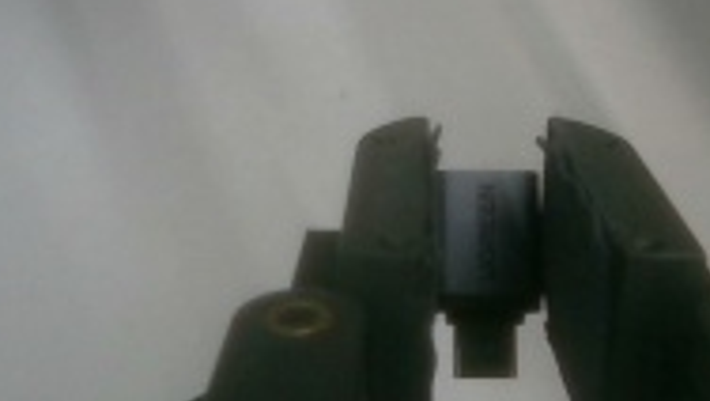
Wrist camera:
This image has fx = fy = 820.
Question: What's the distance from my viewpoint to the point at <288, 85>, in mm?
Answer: Roughly 192 millimetres from the viewpoint.

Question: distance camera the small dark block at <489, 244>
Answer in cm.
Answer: It's about 8.7 centimetres away.

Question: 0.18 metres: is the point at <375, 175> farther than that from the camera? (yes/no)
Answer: No

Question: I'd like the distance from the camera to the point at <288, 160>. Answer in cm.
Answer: About 18.6 centimetres.

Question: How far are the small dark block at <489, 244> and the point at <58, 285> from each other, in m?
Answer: approx 0.118 metres

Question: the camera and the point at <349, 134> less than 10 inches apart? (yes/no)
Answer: Yes

